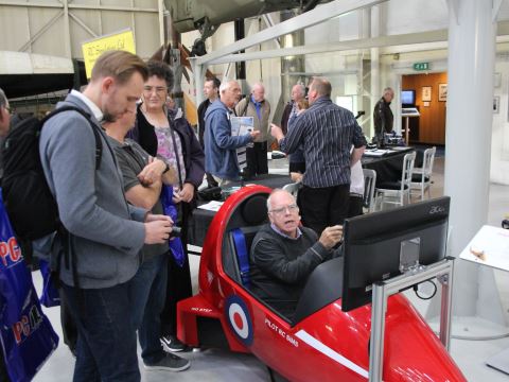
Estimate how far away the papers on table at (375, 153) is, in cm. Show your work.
Endpoints: (364, 151), (388, 153)
Real span ≈ 32.5 cm
Apparent span = √((388 − 364)² + (153 − 151)²) = 24 px
Focal length ≈ 480 px
Distance = focal length × real span / apparent span = 480 × 32.5 / 24 = 650.0 cm
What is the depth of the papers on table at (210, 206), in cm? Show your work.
Endpoints: (197, 208), (224, 202)
Real span ≈ 20.0 cm
Apparent span = √((224 − 197)² + (208 − 202)²) = 28 px
Distance = focal length × real span / apparent span = 480 × 20.0 / 28 = 342.9 cm
